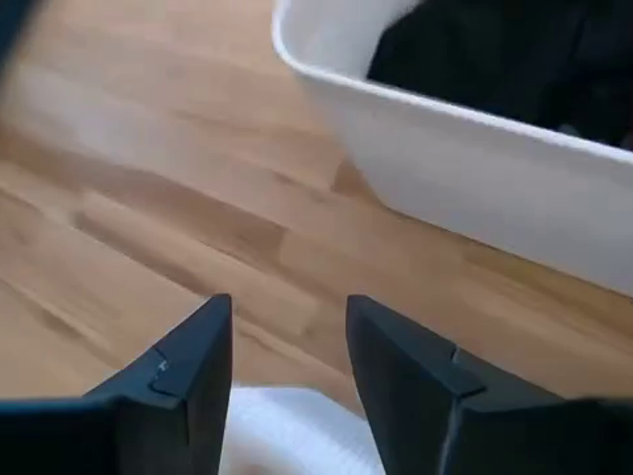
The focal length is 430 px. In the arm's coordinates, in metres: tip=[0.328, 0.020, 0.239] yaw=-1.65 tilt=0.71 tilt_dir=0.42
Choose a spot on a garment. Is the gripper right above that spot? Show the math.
Garment: at (530, 60)
Going straight down, the gripper lands at: (394, 335)
Offset right in the image ≈ 0.085 m
Offset up in the image ≈ 0.123 m
Image right, in the arm's axes = (cos(yaw), sin(yaw)) = (cos(-1.65), sin(-1.65)) = (-0.079, -0.997)
Image up, in the arm's axes = (-sin(yaw), cos(yaw)) = (0.997, -0.079)
Move = offset right × image right + offset up × image up = 0.085 × (-0.079, -0.997) + 0.123 × (0.997, -0.079) = (0.116, -0.094) m
Goal = tip + move = (0.328, 0.020) + (0.116, -0.094) = (0.444, -0.074) m
Length of the move = √(0.116² + (-0.094)²) = 0.149 m
Lined up (within 0.02 m)? 0.149 ≥ 0.02, so no
